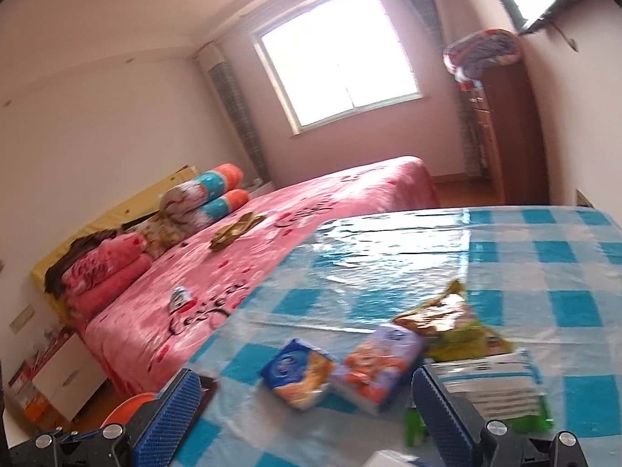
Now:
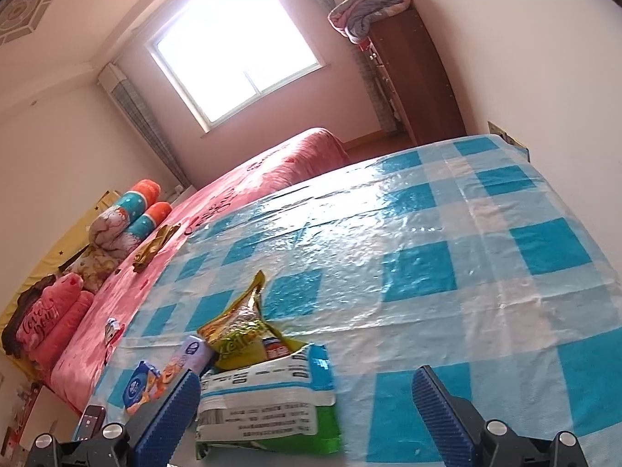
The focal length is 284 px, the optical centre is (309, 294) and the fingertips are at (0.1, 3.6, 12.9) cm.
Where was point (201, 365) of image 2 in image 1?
[414, 353]
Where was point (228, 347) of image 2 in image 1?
[458, 338]
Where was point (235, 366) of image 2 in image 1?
[456, 357]
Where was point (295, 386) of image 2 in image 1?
[529, 376]
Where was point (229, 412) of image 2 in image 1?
[476, 395]
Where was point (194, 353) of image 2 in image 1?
[400, 339]
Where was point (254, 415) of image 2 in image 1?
[497, 398]
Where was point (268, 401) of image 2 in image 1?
[511, 386]
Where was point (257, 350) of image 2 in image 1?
[480, 345]
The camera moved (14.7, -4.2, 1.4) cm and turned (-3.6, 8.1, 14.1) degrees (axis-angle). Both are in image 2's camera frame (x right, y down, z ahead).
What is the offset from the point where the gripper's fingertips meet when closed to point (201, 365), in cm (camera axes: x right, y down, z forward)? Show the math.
Same point in image 1: (414, 353)
Lens distortion: too large to triangulate
Depth by eye ≈ 21.2 cm
Right of the camera ≈ -8.7 cm
Down from the camera ≈ 5.7 cm
From the fingertips = (right, down, depth) - fingertips = (-8.7, 5.7, 21.2) - (0.1, 3.6, 12.9) = (-8.8, 2.1, 8.3) cm
Between the fingers? no
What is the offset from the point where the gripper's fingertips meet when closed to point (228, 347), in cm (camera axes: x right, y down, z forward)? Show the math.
Same point in image 1: (458, 338)
Lens distortion: too large to triangulate
Depth by eye ≈ 19.6 cm
Right of the camera ≈ -5.8 cm
Down from the camera ≈ 3.8 cm
From the fingertips = (right, down, depth) - fingertips = (-5.8, 3.8, 19.6) - (0.1, 3.6, 12.9) = (-5.9, 0.2, 6.7) cm
Between the fingers? no
